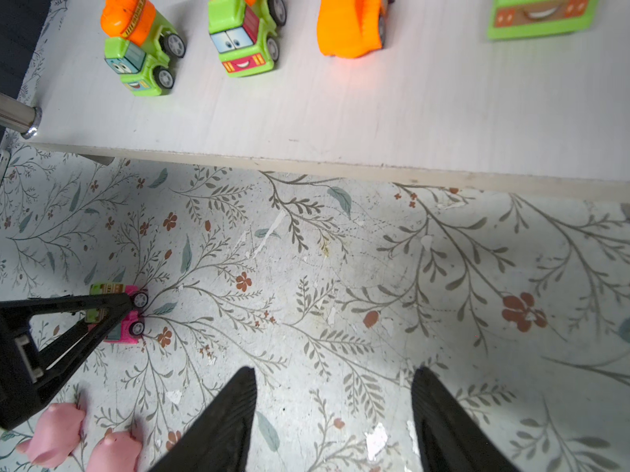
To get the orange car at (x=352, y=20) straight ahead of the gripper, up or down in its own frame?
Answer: Go up.
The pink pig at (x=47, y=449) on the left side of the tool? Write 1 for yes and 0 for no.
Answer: 1
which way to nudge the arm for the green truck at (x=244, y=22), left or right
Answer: Confirmed: left.
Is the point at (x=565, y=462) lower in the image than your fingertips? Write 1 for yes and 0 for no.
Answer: 1.
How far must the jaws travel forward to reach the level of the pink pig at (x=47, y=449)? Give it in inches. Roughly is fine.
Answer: 2in along the approach axis.
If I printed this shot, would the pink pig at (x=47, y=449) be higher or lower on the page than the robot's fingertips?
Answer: In the shot, the pink pig at (x=47, y=449) appears lower than the robot's fingertips.
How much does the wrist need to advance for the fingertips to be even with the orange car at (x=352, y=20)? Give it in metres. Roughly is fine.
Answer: 0.07m or so.
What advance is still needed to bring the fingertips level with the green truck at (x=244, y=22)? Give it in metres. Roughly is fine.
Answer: It's 0.09m.
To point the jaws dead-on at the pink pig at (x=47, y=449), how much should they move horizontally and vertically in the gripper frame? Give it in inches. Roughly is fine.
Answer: Go 9in left and 6in down.
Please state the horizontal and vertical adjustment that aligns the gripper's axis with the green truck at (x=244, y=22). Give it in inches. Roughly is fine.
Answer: Move the gripper 2in left and 4in up.
